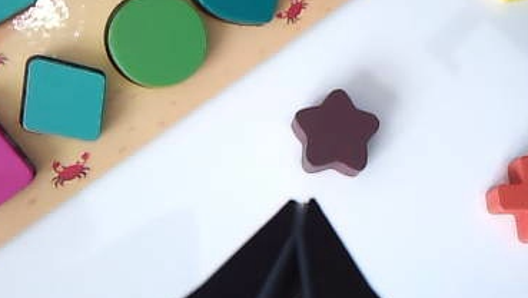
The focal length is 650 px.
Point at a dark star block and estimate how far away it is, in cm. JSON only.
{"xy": [335, 132], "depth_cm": 25.9}
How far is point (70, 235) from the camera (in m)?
0.234
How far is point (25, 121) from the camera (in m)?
0.227
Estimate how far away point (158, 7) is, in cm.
24.4
